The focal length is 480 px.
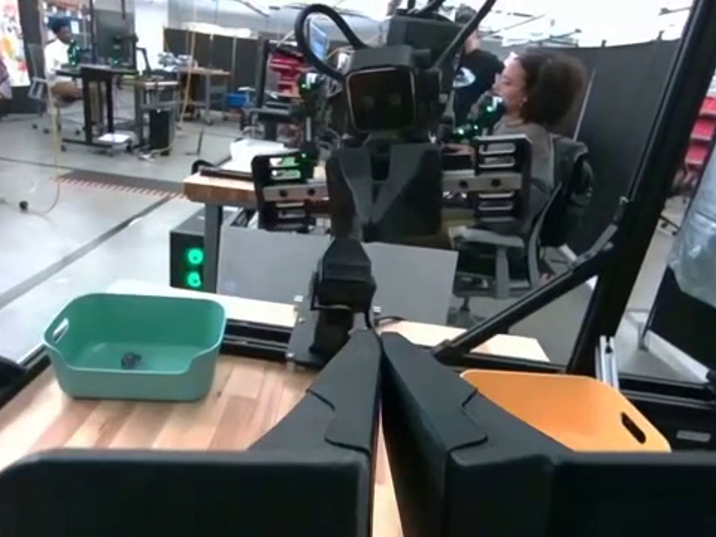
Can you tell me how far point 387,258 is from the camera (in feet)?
5.563

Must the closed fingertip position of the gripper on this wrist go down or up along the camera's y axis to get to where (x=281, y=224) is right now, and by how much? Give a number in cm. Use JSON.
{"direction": "up", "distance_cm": 5.3}

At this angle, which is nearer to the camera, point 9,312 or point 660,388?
point 660,388

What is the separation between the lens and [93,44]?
477.7cm

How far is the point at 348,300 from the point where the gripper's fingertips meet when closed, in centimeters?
55.6

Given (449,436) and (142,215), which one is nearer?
(449,436)

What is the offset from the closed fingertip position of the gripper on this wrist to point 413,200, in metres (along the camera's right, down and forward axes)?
(0.029, -0.062, 0.193)

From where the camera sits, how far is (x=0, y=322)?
2.180 m

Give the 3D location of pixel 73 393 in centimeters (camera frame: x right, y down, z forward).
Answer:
(-33.9, 14.8, 55.6)

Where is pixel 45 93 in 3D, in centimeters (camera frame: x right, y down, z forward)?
(-341.6, -191.4, 510.6)

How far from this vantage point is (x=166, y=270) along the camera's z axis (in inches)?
115.82

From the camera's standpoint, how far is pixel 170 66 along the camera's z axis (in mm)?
4989

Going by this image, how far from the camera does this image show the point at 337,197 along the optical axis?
31.8 cm

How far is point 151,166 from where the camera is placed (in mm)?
5075

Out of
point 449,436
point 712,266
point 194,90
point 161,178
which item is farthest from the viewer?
point 194,90

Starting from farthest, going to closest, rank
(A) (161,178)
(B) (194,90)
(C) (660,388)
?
(B) (194,90), (A) (161,178), (C) (660,388)

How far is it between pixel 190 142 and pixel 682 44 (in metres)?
5.462

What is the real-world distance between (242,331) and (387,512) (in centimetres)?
36.4

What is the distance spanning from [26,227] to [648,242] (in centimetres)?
380.9

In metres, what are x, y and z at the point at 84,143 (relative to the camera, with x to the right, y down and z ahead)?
(-3.139, -1.426, 5.385)

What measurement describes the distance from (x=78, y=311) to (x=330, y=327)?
339mm

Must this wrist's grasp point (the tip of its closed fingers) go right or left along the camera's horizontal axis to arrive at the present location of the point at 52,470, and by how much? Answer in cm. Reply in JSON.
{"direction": "left", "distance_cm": 2.7}

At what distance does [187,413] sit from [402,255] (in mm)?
1200

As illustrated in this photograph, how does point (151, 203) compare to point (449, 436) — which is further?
point (151, 203)

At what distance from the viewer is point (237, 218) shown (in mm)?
1714

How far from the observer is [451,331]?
2.791ft

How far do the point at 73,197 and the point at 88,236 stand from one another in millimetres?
964
